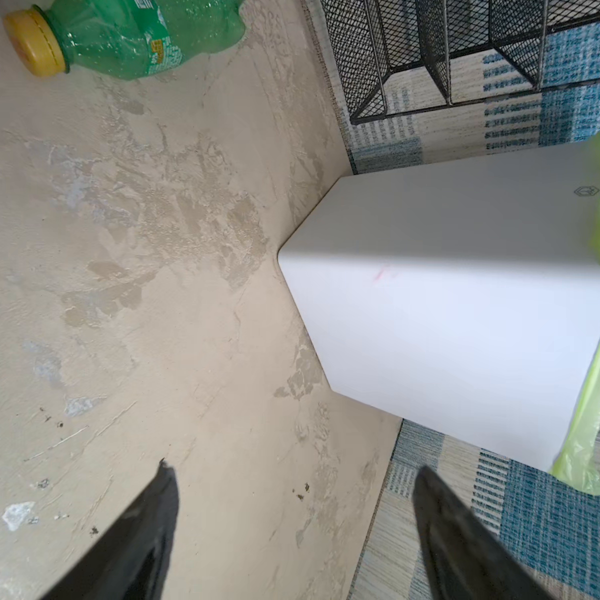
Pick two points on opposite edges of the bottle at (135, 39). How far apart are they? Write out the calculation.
Physical size: about 15.0 cm
Edges: (10, 39), (239, 39)
Size in the image = 239 - 10 = 229 px
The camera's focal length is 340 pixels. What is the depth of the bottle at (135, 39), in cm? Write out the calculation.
Depth = focal length * physical size / size in the image = 340 * 15.0 / 229 = 22.3 cm
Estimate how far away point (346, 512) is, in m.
0.642
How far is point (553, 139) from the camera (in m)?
0.422
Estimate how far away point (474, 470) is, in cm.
79.8
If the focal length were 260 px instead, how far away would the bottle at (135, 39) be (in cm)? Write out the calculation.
Depth = focal length * physical size / size in the image = 260 * 15.0 / 229 = 17.0 cm
